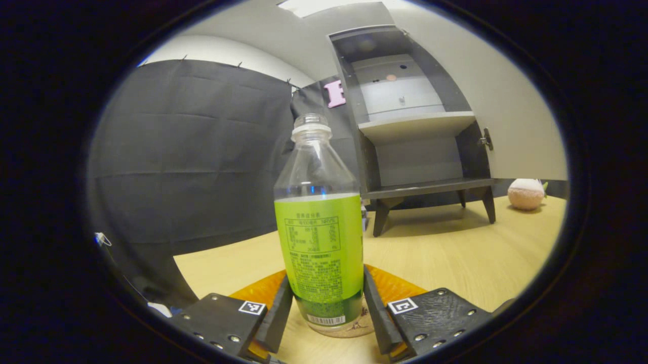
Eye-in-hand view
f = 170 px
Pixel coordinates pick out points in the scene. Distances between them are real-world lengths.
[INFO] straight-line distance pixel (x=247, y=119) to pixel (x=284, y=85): 0.80 meters.
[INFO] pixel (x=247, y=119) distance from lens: 1.04 meters.
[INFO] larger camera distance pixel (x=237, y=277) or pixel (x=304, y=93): Pixel (x=304, y=93).
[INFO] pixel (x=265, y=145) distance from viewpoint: 1.14 meters.
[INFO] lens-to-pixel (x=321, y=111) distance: 1.29 meters.
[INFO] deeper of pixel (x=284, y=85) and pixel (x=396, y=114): Pixel (x=284, y=85).
